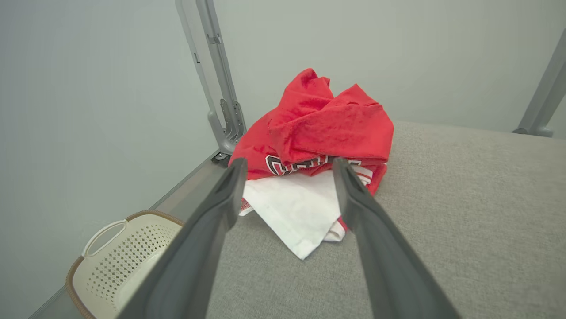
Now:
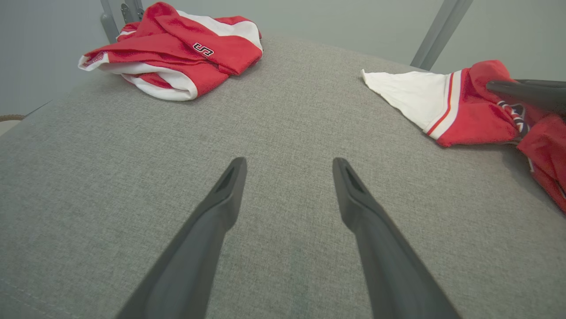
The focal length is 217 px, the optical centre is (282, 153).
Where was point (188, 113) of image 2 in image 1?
[338, 256]
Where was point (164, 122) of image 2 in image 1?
[320, 272]
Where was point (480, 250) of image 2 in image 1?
out of view
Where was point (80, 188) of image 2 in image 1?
out of view
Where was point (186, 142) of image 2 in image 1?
[351, 302]
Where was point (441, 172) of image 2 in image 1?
out of view
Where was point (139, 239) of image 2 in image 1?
out of view
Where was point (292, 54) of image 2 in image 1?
[411, 155]
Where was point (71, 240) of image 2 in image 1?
out of view
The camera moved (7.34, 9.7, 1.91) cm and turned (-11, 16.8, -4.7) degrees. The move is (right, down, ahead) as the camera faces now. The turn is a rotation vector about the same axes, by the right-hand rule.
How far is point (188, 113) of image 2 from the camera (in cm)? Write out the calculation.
Match in image 1: (338, 256)
Lens distortion: small
With the camera's turn undone = (338, 256) rotated by (11, -16.8, 4.7) degrees = (265, 208)
Shift in y = 208 − 113 = 95 px
Pixels from centre = 208 − 153 = 55 px
Depth = (focal length × move down − pixels from centre × move ahead) / shift = (217 × 9.7 − 55 × 1.91) / 95 = (2104.9 − 105.05) / 95 = 1999.85 / 95 = 21.1 cm
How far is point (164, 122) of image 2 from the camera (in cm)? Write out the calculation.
Match in image 1: (320, 272)
Lens distortion: small
With the camera's turn undone = (320, 272) rotated by (11, -16.8, 4.7) degrees = (248, 222)
Shift in y = 222 − 122 = 100 px
Pixels from centre = 222 − 153 = 69 px
Depth = (focal length × move down − pixels from centre × move ahead) / shift = (217 × 9.7 − 69 × 1.91) / 100 = (2104.9 − 131.79) / 100 = 1973.11 / 100 = 19.7 cm
